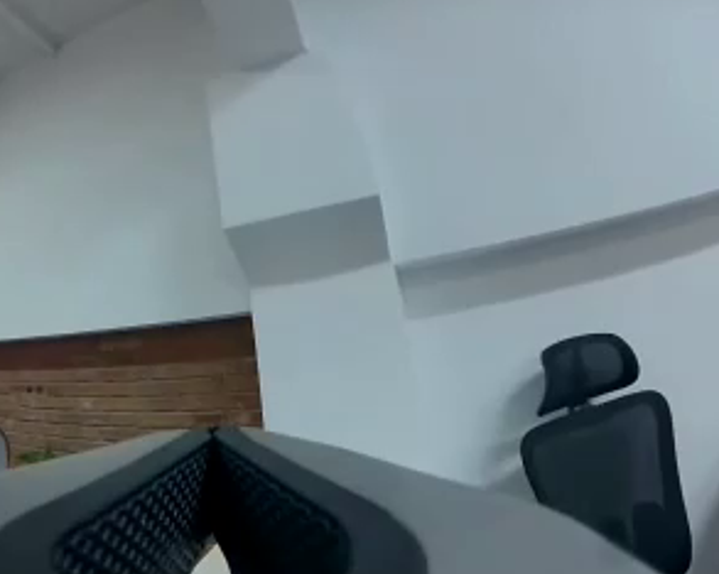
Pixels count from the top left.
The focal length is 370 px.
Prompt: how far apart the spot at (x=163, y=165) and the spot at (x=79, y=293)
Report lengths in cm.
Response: 58.7cm

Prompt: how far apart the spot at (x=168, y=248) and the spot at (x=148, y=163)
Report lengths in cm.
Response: 38.4cm

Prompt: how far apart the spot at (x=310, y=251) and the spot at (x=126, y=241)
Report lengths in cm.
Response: 70.4cm

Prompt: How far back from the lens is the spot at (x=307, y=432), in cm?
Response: 96.3cm

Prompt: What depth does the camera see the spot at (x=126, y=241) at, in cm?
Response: 112.4cm

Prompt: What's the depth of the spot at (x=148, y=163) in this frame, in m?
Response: 1.184m

